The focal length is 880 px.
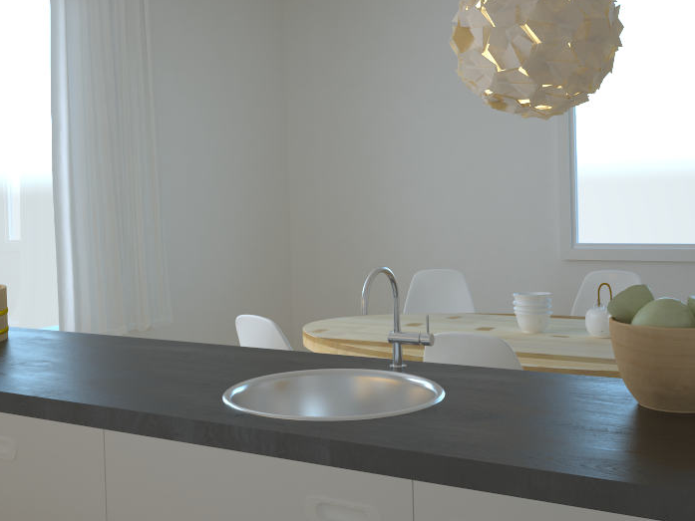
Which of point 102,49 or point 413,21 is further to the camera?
point 413,21

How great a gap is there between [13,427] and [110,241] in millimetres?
2859

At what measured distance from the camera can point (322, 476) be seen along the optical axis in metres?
1.34

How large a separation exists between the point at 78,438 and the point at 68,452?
0.04m

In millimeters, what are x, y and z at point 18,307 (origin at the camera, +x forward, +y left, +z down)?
(4212, 1589, 227)

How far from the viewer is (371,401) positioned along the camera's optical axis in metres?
1.79

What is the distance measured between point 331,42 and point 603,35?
114 inches

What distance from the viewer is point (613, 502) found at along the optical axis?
1126mm

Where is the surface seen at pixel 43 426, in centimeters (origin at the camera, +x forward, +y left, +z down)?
(164, 57, 31)

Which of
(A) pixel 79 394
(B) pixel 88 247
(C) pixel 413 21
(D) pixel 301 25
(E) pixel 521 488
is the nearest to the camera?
(E) pixel 521 488

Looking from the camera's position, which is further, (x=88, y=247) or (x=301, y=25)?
(x=301, y=25)

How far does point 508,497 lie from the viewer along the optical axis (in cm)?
119

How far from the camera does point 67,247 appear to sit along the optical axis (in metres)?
4.26

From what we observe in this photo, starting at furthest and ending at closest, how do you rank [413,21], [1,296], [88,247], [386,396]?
[413,21] → [88,247] → [1,296] → [386,396]

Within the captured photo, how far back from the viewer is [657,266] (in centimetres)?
493

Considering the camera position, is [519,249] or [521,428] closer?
[521,428]

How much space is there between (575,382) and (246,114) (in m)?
4.26

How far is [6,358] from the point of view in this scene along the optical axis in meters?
2.05

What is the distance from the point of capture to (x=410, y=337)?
183 cm

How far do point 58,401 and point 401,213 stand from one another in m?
4.19

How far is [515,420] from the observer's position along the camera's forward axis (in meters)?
1.41

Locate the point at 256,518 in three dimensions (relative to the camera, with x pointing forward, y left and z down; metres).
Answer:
(1.40, 0.14, 0.40)

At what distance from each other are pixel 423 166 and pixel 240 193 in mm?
1170
